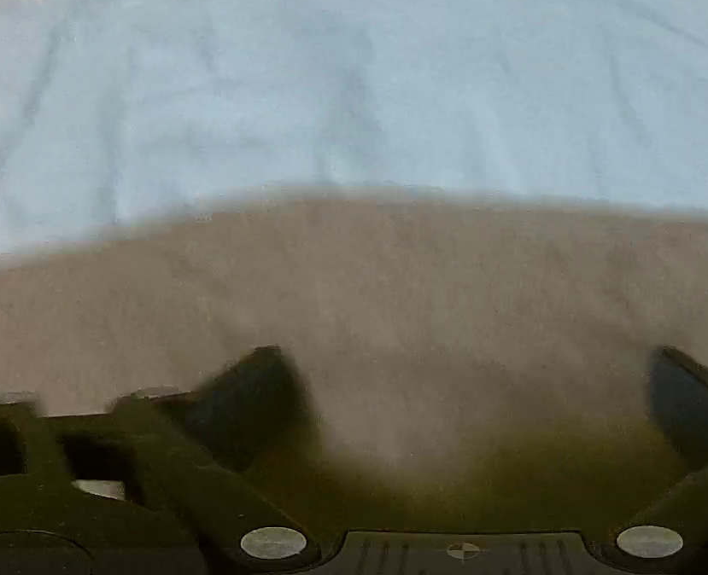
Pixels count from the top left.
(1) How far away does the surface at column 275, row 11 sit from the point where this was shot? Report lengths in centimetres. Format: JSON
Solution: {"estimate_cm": 25}
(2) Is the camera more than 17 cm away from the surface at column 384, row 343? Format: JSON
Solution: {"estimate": false}
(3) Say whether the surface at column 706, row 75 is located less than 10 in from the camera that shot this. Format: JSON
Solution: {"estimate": true}
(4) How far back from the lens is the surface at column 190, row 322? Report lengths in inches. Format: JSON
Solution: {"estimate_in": 6}
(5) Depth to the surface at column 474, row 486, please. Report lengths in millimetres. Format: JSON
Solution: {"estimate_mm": 119}
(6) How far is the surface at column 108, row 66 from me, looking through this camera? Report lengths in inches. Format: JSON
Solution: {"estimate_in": 11}
